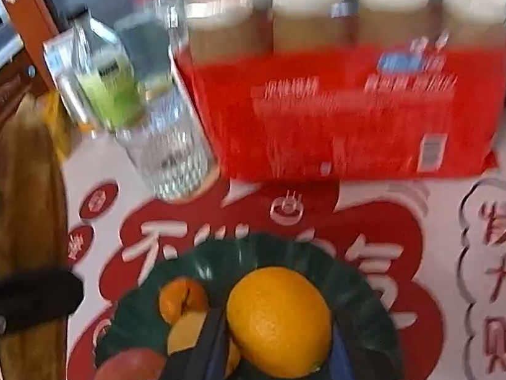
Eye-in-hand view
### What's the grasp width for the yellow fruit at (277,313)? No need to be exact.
1 in

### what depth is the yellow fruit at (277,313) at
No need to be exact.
4 in

